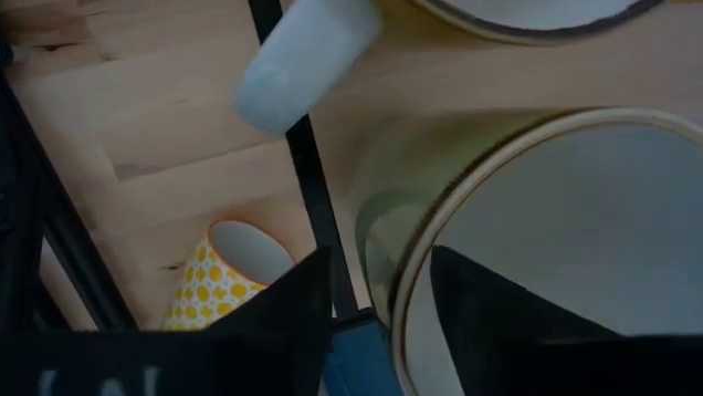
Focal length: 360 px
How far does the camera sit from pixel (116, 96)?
~293 mm

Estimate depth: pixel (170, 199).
~325 mm

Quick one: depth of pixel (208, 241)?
~279 mm

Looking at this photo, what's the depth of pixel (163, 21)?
~282 mm

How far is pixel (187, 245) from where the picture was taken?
~341 mm

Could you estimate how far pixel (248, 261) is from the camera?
~355 mm

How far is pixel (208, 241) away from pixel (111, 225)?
~116 mm

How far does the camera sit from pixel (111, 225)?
~324 mm

